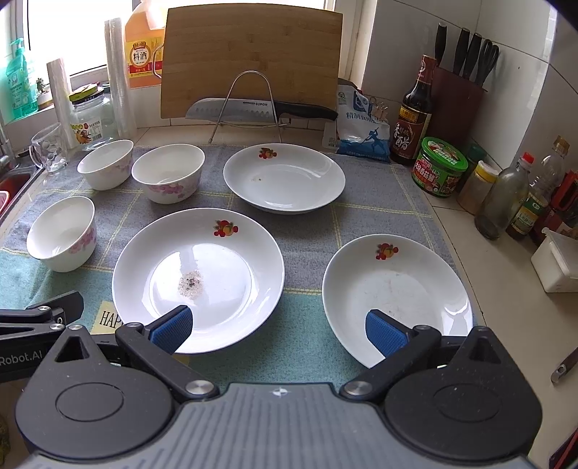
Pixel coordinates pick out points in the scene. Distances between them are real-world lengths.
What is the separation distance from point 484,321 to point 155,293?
1.350ft

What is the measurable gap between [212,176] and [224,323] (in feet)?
0.854

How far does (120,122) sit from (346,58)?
56.0 centimetres

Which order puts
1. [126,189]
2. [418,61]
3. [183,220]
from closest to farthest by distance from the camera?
[183,220] < [126,189] < [418,61]

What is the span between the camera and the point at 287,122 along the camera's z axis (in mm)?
506

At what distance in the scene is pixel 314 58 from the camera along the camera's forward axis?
432 mm

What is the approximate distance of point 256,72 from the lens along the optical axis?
410mm

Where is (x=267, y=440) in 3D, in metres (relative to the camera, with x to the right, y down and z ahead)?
(-0.002, 0.036, 0.040)

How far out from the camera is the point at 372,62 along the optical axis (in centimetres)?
45.6

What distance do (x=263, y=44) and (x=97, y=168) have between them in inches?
15.33

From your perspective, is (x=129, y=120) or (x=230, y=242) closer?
(x=230, y=242)

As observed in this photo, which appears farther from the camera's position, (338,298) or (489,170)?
(489,170)

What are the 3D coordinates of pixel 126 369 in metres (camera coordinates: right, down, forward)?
(-0.039, 0.031, 0.056)

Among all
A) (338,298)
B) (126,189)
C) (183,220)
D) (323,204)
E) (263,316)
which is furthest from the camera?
(126,189)

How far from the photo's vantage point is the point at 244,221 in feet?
1.028

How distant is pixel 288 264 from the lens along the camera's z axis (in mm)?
315

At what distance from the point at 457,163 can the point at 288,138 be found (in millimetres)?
348

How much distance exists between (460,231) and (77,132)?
80.1 cm

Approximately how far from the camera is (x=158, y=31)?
39.7 centimetres

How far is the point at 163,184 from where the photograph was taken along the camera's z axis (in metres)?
0.316

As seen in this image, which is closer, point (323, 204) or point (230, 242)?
point (230, 242)

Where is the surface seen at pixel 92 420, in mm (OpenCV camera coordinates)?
(-38, 35, 36)

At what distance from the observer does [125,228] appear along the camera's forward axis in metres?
0.332
